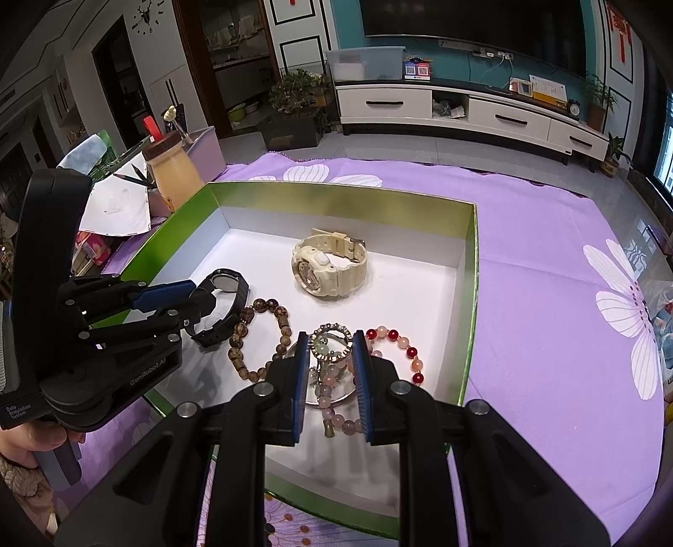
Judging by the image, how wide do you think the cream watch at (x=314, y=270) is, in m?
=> Something like 0.060 m.
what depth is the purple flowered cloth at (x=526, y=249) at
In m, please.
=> Around 0.222 m.
